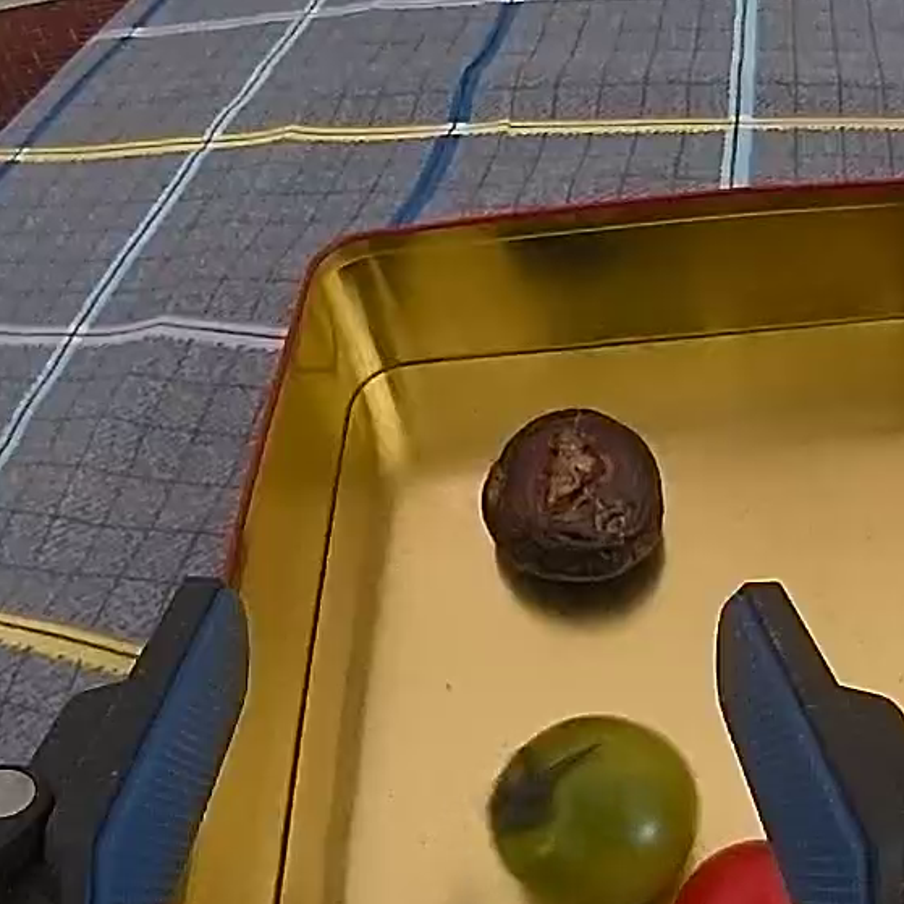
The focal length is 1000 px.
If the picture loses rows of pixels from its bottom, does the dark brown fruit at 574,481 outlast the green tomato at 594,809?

yes

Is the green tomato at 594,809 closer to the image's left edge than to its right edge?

no

